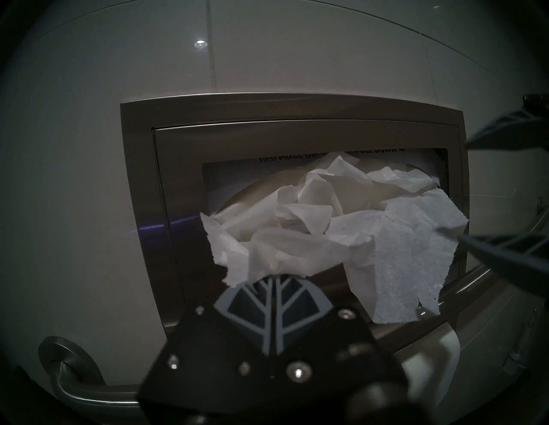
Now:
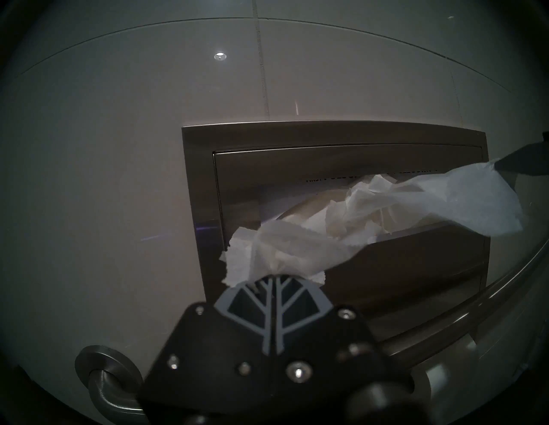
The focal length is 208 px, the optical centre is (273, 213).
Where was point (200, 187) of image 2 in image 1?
[139, 167]
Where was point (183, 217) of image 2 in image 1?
[123, 200]
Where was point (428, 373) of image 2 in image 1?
[405, 363]
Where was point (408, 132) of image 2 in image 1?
[373, 107]
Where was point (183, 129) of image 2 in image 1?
[121, 106]
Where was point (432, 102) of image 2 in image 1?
[402, 77]
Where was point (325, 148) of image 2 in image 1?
[278, 123]
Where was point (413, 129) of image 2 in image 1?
[379, 104]
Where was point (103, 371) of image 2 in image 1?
[62, 362]
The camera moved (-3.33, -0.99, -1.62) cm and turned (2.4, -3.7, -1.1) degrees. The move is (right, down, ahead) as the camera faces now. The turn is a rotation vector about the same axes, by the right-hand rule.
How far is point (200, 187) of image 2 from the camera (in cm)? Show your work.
Same point in image 1: (139, 167)
Lens distortion: too large to triangulate
Depth ≈ 18.4 cm
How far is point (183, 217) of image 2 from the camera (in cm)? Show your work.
Same point in image 1: (123, 200)
Lens distortion: too large to triangulate
Depth ≈ 18.8 cm
